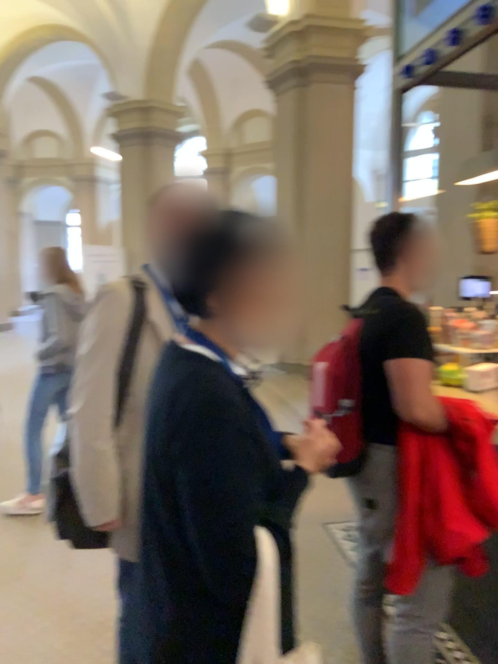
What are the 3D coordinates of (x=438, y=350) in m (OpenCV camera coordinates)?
(0.90, 0.10, 2.68)

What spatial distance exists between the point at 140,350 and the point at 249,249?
0.71 meters

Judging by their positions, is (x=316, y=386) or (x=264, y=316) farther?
(x=316, y=386)

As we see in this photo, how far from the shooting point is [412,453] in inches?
64.2

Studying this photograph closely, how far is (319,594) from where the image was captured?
257 cm

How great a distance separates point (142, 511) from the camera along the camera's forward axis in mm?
1050

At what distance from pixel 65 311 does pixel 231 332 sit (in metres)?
2.76

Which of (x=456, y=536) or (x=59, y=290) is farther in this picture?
(x=59, y=290)

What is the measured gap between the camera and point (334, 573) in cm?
275

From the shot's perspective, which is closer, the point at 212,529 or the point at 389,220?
the point at 212,529

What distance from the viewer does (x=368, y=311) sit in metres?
1.76

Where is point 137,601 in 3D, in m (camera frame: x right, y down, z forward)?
(-0.21, 0.51, 1.04)

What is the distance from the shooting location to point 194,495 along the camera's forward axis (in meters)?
0.84

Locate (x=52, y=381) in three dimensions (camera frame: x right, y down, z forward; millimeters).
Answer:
(-1239, 320, 3488)

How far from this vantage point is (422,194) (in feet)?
12.9

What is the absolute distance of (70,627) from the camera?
2.34 m

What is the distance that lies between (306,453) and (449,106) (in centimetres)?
338

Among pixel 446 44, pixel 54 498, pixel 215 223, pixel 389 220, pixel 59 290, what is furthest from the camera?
pixel 59 290

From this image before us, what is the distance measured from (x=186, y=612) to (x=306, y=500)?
2.70 metres

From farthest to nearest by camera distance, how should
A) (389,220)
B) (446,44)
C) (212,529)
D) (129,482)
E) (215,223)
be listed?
(446,44) → (389,220) → (129,482) → (215,223) → (212,529)

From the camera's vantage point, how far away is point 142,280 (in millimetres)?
1565

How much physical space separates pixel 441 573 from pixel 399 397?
56 cm

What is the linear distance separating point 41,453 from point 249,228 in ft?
9.83
